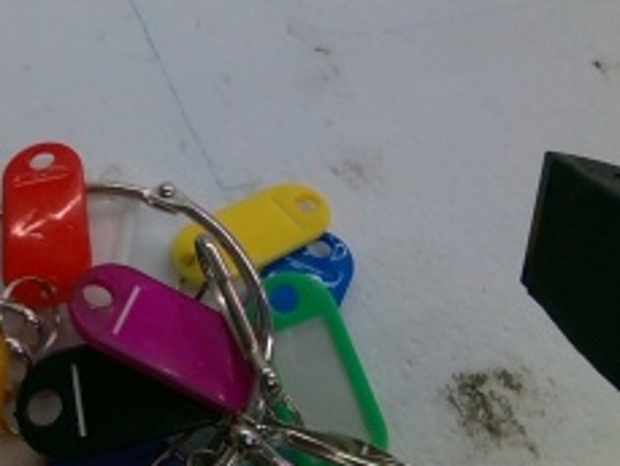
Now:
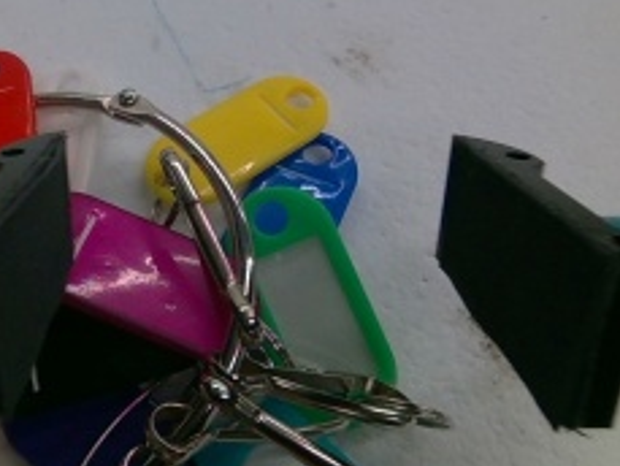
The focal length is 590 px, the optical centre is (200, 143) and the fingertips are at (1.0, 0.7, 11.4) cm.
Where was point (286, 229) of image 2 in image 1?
[296, 308]
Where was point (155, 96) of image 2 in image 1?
[185, 190]
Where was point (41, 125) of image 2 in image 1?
[88, 209]
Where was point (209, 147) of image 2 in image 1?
[235, 236]
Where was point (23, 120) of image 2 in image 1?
[74, 204]
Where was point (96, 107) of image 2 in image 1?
[135, 196]
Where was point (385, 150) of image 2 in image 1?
[376, 249]
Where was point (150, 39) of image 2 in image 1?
[178, 141]
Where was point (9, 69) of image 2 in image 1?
[64, 159]
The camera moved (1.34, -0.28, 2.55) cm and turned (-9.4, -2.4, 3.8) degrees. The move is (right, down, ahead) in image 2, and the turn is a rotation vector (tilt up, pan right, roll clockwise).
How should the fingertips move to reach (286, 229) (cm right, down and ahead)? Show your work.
Match in image 1: (296, 308)
Lens distortion: small
Corrected for the turn = (296, 308) rotated by (9.4, 2.4, -3.8) degrees = (326, 201)
Disparity in x = 326 - 286 = 40 px
Pixels from centre = 326 - 200 = 126 px
Depth = (focal length × move right - pixels from centre × move ahead) / disparity = (590 × 1.34 - 126 × 2.55) / 40 = (790.6 - 321.3) / 40 = 469.3 / 40 = 11.7 cm
Right of the camera = (x - centre x) × depth / focal length = (286 - 200) × 11.7 / 590 = 1.7 cm
Down from the camera = (y - centre y) × depth / focal length = (229 - 143) × 11.7 / 590 = 1.7 cm
From the fingertips = (right, down, depth) - fingertips = (1.7, 1.7, 11.7) - (1.0, 0.7, 11.4) = (0.7, 1.0, 0.3) cm
Is that point where the fingertips would close? maybe
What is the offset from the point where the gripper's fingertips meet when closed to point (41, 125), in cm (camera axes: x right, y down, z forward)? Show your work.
Match in image 1: (88, 209)
Lens distortion: small
Corrected for the turn = (88, 209) rotated by (9.4, 2.4, -3.8) degrees = (115, 118)
Disparity in x = 115 - 41 = 74 px
Pixels from centre = 115 - 200 = -85 px
Depth = (focal length × move right - pixels from centre × move ahead) / disparity = (590 × 1.34 - (-85) × 2.55) / 74 = (790.6 - (-216.75)) / 74 = 1007.35 / 74 = 13.6 cm
Right of the camera = (x - centre x) × depth / focal length = (41 - 200) × 13.6 / 590 = -3.7 cm
Down from the camera = (y - centre y) × depth / focal length = (125 - 143) × 13.6 / 590 = -0.4 cm
From the fingertips = (right, down, depth) - fingertips = (-3.7, -0.4, 13.6) - (1.0, 0.7, 11.4) = (-4.7, -1.1, 2.2) cm
Is that point where the fingertips would close? no
